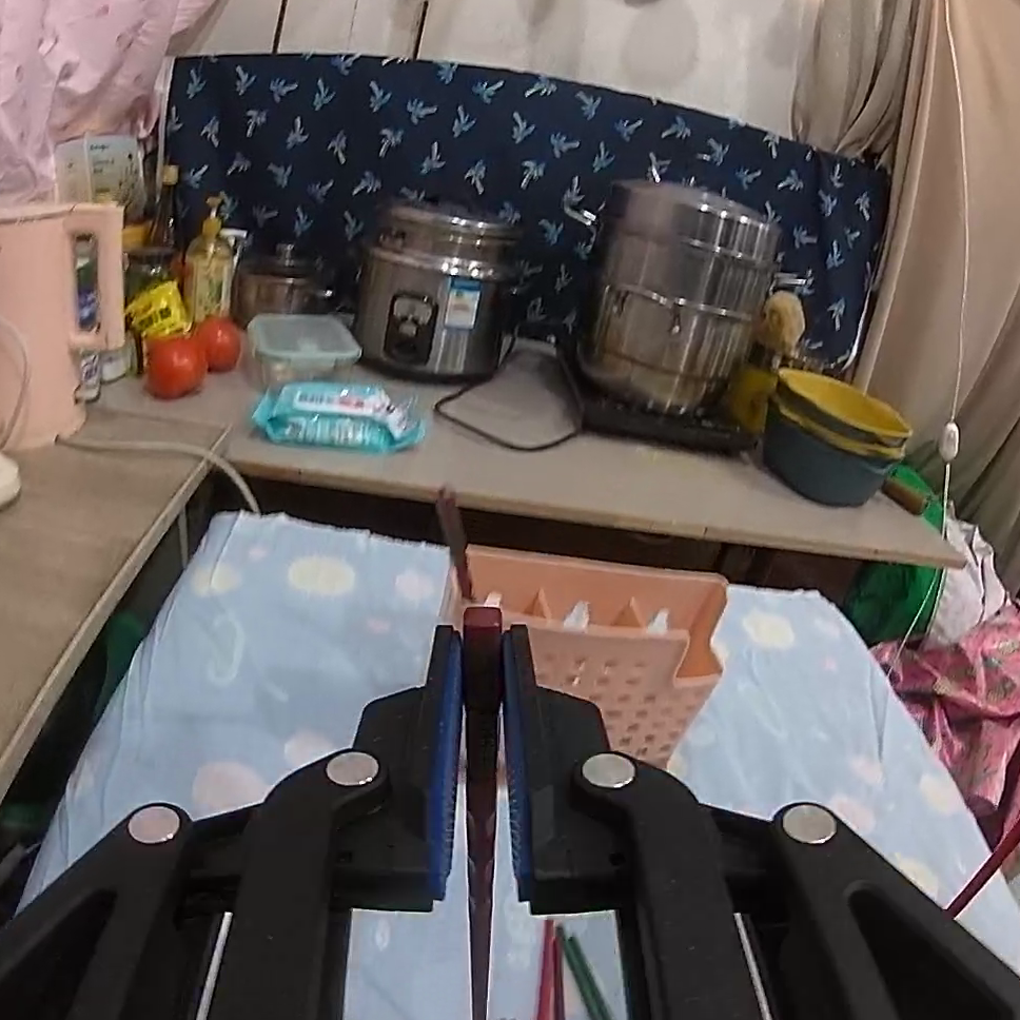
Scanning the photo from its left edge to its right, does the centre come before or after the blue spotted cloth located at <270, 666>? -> after
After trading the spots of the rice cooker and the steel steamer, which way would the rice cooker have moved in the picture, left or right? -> right
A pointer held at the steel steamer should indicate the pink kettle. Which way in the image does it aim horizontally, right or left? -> left
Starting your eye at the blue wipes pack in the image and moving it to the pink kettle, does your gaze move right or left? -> left
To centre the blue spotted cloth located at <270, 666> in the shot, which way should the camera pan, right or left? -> left
